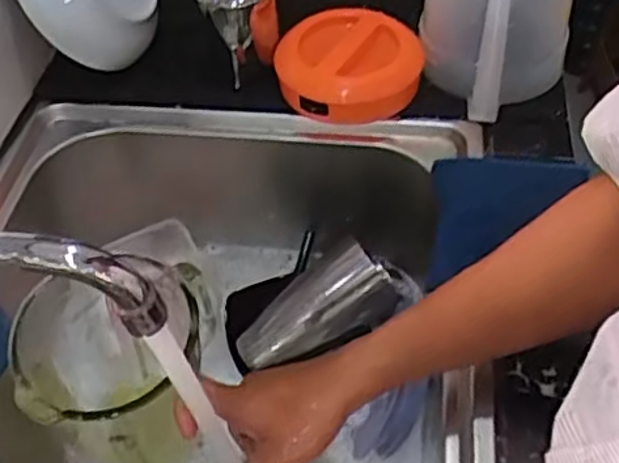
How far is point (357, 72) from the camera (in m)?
0.80
